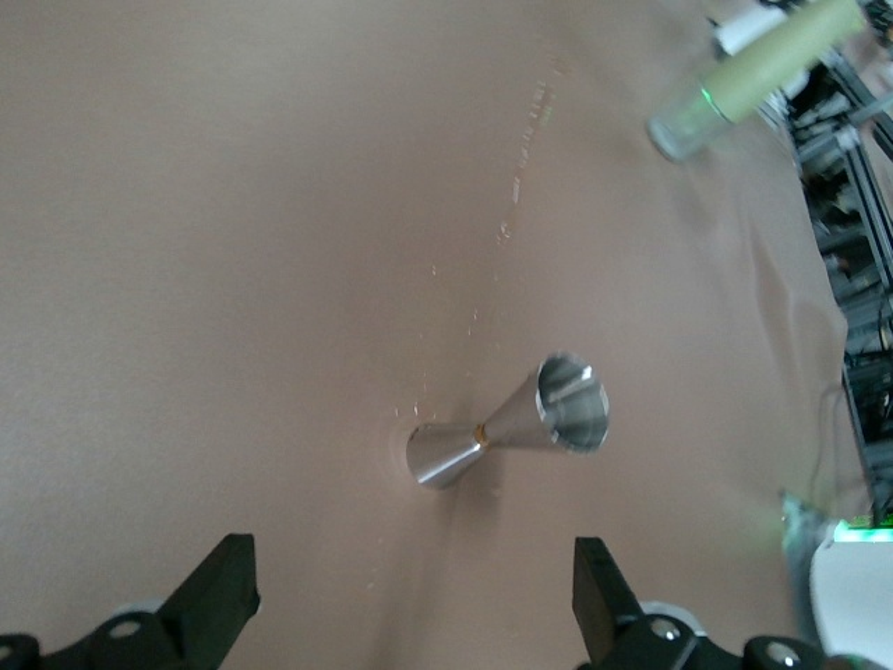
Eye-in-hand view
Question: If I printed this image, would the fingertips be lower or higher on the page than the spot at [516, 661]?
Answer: Higher

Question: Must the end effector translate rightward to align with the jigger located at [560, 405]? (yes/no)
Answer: Yes

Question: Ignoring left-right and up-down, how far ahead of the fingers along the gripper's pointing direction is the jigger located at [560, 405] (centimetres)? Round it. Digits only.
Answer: 11

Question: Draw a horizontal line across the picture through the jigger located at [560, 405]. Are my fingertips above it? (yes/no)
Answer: No

